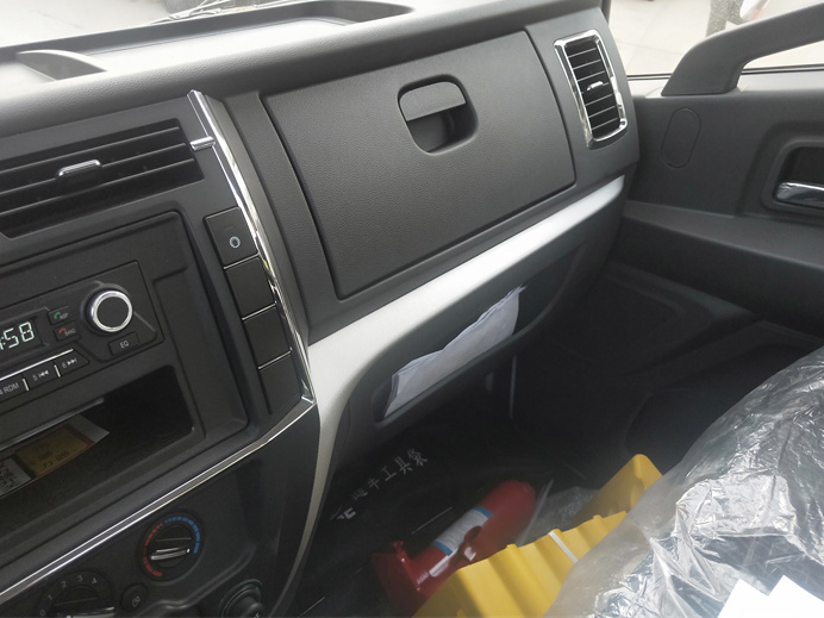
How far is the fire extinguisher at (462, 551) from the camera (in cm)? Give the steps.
Opposite edges: (382, 589), (536, 498)
Real span ≈ 27.6 cm
Span in pixels = √((536 - 382)² + (589 - 498)²) = 179 px
Focal length ≈ 690 px
Distance = focal length × real span / span in pixels = 690 × 27.6 / 179 = 106.4 cm
